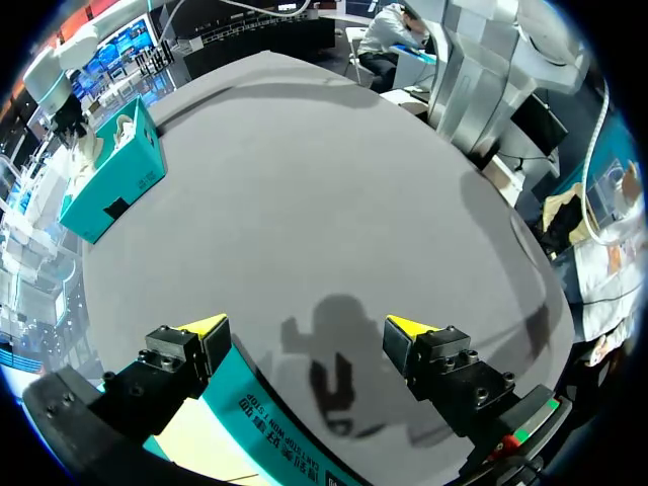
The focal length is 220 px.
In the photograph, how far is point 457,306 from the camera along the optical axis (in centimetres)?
27.7

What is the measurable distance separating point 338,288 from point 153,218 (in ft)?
1.303

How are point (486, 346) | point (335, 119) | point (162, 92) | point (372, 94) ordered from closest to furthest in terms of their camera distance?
1. point (486, 346)
2. point (335, 119)
3. point (372, 94)
4. point (162, 92)

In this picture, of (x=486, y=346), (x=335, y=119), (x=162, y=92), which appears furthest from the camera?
(x=162, y=92)

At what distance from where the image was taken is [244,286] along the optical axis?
301 mm

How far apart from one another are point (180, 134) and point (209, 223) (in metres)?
0.358

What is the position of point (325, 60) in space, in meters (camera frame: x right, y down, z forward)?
(0.102, -2.242, 1.927)

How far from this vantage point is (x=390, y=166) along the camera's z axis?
38.2 centimetres

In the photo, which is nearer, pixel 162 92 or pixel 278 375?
pixel 278 375

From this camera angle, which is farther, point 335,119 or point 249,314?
point 335,119

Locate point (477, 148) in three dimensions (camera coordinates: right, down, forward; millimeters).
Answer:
(639, -376, 616)

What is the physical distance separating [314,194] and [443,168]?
289 mm

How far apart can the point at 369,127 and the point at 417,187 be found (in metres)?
0.190

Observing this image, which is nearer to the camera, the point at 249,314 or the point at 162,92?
the point at 249,314

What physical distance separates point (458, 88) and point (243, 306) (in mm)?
853

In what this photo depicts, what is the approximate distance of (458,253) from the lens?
0.310m

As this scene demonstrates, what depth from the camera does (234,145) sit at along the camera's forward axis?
420mm

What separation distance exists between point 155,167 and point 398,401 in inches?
25.16

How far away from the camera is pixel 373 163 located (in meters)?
0.386

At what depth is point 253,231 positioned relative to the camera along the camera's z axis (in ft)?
1.099

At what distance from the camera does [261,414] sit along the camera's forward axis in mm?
178

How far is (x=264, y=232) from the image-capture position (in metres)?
0.334

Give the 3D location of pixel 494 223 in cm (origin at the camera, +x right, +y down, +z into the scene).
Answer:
(36.8, -4.0, 33.1)
